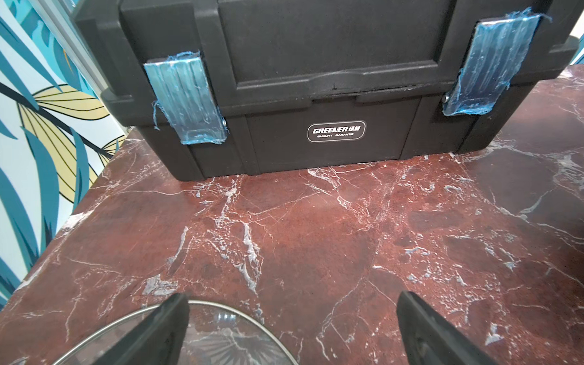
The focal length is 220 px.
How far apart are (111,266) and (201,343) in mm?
122

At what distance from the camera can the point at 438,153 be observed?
0.26m

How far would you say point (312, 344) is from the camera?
159 mm

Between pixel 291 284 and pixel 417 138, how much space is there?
0.641 ft

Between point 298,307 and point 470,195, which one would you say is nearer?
point 298,307

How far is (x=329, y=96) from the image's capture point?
0.19 metres

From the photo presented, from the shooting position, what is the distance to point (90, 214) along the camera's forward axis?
257mm

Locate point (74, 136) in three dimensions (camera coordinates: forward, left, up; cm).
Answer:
(33.3, 33.5, 6.7)

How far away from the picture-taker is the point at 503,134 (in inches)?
11.03

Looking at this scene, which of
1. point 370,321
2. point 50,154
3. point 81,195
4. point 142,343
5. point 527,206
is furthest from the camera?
point 81,195

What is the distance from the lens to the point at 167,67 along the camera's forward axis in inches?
6.52

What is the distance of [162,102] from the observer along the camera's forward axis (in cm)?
18.2

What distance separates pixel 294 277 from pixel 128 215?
0.20 meters

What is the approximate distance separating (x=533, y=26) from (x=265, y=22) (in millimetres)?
199

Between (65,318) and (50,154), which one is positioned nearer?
(65,318)

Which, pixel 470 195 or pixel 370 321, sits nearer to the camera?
pixel 370 321

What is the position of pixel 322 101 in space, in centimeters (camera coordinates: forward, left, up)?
(19.6, -2.8, 6.9)

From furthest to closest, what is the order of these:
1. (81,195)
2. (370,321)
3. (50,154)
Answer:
(81,195) > (50,154) > (370,321)

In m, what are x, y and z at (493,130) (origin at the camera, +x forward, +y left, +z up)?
(0.237, -0.221, 0.054)

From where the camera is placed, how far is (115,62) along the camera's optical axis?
164 millimetres

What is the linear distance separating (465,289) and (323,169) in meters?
0.17

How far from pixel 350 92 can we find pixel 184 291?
0.22m

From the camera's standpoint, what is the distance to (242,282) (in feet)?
0.63
